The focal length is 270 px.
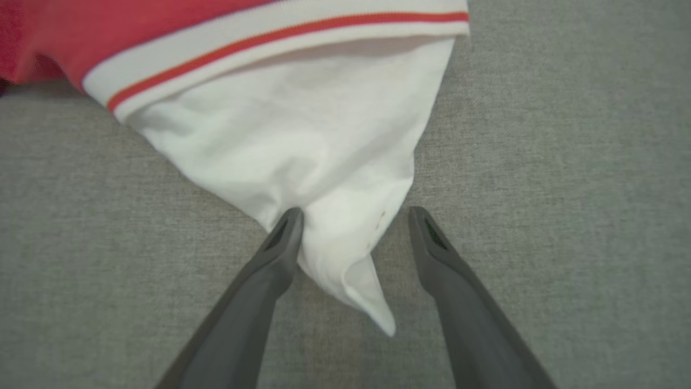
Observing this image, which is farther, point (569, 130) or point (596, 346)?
point (569, 130)

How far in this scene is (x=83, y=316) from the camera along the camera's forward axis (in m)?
0.090

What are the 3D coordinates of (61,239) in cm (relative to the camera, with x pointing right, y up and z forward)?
(-10.7, -1.8, 9.6)

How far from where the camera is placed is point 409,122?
9.3 centimetres

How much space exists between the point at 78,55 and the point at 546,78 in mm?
180

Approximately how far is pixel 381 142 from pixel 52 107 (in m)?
0.143

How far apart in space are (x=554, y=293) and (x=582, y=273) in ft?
0.044

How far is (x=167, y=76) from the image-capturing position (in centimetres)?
8.3

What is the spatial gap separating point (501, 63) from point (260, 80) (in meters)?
0.104

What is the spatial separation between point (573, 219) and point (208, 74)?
138mm

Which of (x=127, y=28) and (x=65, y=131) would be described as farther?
(x=65, y=131)

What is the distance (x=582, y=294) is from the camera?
0.290ft

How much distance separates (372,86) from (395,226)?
50 millimetres

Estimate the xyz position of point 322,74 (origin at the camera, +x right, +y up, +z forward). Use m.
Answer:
(-0.008, 0.041, 0.092)

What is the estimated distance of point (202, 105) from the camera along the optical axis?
0.088 m

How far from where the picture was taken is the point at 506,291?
0.089 meters

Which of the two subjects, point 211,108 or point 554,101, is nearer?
point 211,108

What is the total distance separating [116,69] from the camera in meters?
0.082

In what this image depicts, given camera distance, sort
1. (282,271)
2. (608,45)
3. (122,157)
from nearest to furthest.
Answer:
(282,271), (122,157), (608,45)

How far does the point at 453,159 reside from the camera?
10.2cm

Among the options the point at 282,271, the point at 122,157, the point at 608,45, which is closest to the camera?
the point at 282,271

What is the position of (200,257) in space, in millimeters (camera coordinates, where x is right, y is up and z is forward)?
(-51, -23, 94)

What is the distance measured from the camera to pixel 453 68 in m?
0.115
